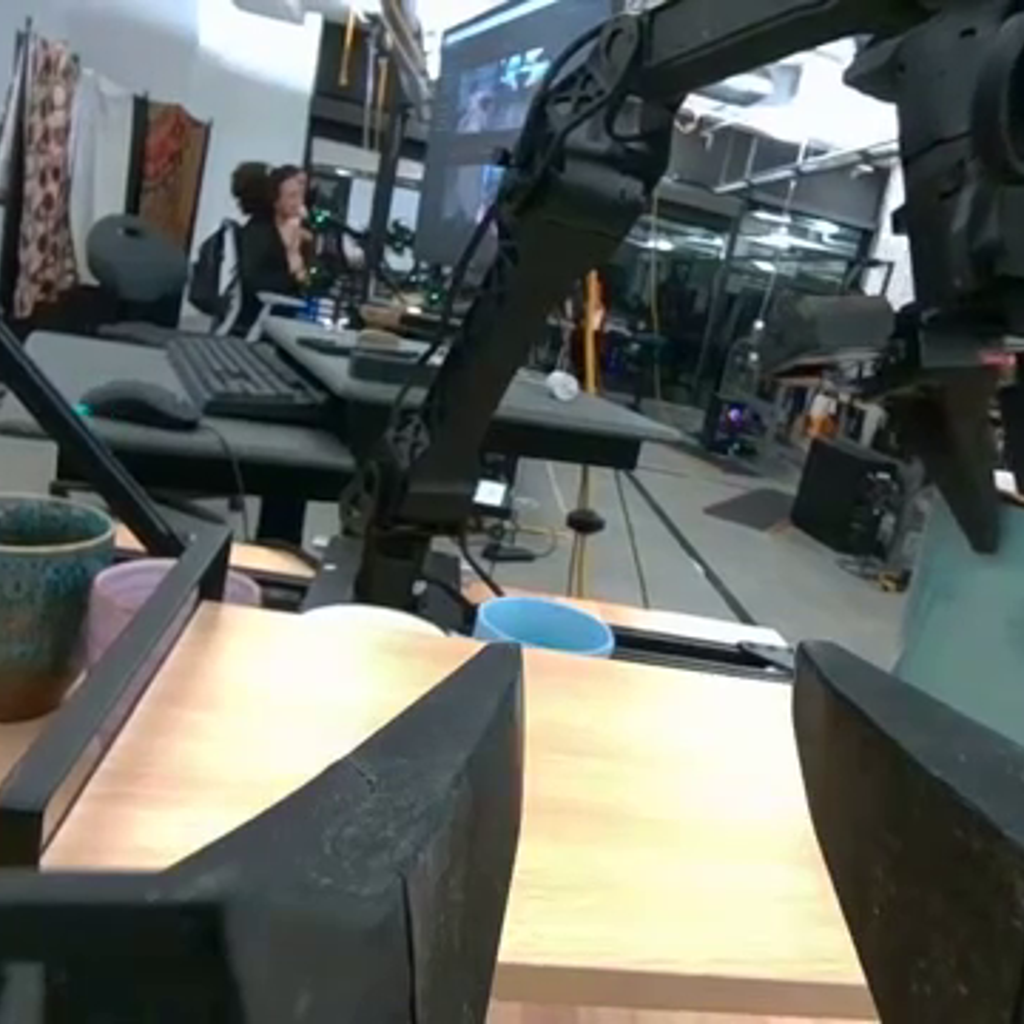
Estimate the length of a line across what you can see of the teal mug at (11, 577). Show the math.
Actual size ≈ 13.3 cm
Opposite edges: (11, 496), (11, 721)
Apparent size = 721 - 496 = 225 px
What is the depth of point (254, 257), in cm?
366.2
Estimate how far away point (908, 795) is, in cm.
7.7
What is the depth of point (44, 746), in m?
0.213
